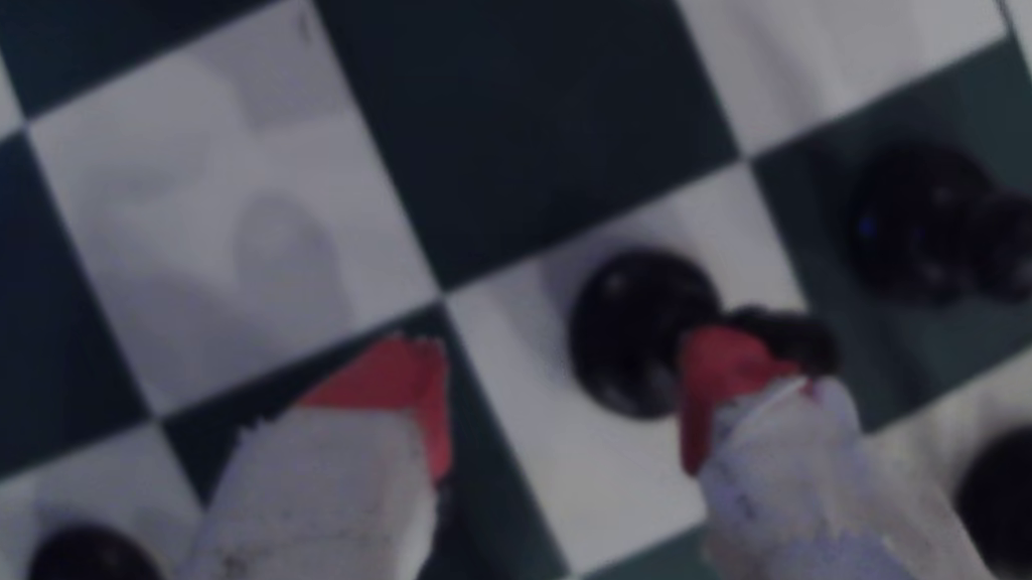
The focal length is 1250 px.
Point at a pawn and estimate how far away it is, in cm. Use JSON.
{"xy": [948, 237], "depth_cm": 12.0}
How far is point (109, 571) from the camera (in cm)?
12.5
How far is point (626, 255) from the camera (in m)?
0.137
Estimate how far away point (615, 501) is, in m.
0.139
